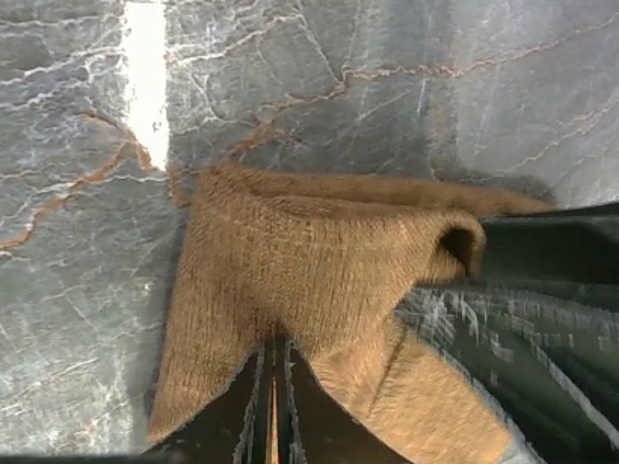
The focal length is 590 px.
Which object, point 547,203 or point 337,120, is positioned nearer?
point 337,120

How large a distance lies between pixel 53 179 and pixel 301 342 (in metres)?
0.070

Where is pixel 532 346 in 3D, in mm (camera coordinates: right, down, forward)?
(52, 27, 140)

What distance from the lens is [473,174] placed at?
0.612 feet

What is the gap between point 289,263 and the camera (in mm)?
138

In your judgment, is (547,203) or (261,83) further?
(547,203)

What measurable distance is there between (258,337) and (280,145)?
48 millimetres

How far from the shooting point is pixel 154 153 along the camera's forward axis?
133 millimetres

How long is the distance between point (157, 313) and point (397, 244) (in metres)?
0.065

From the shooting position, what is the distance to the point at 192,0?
0.402 feet

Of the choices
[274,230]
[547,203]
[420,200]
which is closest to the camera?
[274,230]

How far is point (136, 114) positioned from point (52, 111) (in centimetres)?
1.7

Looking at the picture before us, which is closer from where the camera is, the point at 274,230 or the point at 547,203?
the point at 274,230

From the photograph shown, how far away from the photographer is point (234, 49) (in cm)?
13.2

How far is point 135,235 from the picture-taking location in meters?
0.140

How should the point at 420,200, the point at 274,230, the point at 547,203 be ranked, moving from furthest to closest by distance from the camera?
the point at 547,203 → the point at 420,200 → the point at 274,230

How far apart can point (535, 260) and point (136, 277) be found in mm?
108

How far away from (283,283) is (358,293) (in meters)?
0.019

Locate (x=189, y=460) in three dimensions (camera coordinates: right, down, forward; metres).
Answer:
(-0.016, 0.030, 0.074)

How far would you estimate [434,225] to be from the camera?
15.2cm

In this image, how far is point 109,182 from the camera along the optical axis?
0.430ft

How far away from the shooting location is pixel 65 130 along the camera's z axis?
4.79 inches

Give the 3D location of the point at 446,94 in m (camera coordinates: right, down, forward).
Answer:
(0.037, -0.037, 0.166)
